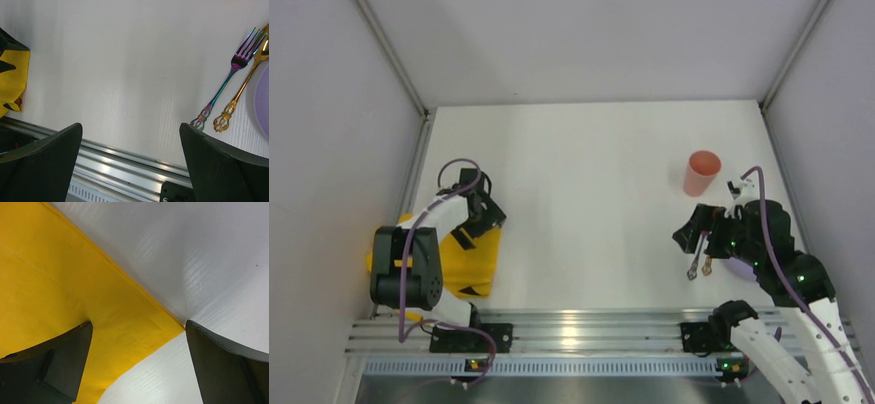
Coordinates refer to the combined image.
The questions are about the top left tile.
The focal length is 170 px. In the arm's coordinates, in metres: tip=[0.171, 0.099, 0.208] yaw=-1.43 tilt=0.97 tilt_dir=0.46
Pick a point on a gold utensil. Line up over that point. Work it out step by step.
Gold utensil: at (239, 94)
Going straight down, the gripper lands at: (172, 115)
Offset right in the image ≈ 0.117 m
Offset up in the image ≈ 0.039 m
Image right, in the arm's axes = (cos(yaw), sin(yaw)) = (cos(-1.43), sin(-1.43)) = (0.140, -0.990)
Image up, in the arm's axes = (-sin(yaw), cos(yaw)) = (0.990, 0.140)
Move = offset right · image right + offset up · image up = 0.117 · (0.140, -0.990) + 0.039 · (0.990, 0.140) = (0.055, -0.110) m
Goal = tip + move = (0.171, 0.099) + (0.055, -0.110) = (0.226, -0.011) m
Length of the move = √(0.055² + (-0.110)²) = 0.123 m
Lined up already (within 0.02 m)? 0.123 ≥ 0.02, so no
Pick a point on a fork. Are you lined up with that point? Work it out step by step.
Fork: at (225, 84)
Going straight down, the gripper lands at: (172, 115)
Offset right in the image ≈ 0.095 m
Offset up in the image ≈ 0.057 m
Image right, in the arm's axes = (cos(yaw), sin(yaw)) = (cos(-1.43), sin(-1.43)) = (0.140, -0.990)
Image up, in the arm's axes = (-sin(yaw), cos(yaw)) = (0.990, 0.140)
Move = offset right · image right + offset up · image up = 0.095 · (0.140, -0.990) + 0.057 · (0.990, 0.140) = (0.070, -0.086) m
Goal = tip + move = (0.171, 0.099) + (0.070, -0.086) = (0.241, 0.013) m
Length of the move = √(0.070² + (-0.086)²) = 0.111 m
Lined up (within 0.02 m)? 0.111 ≥ 0.02, so no
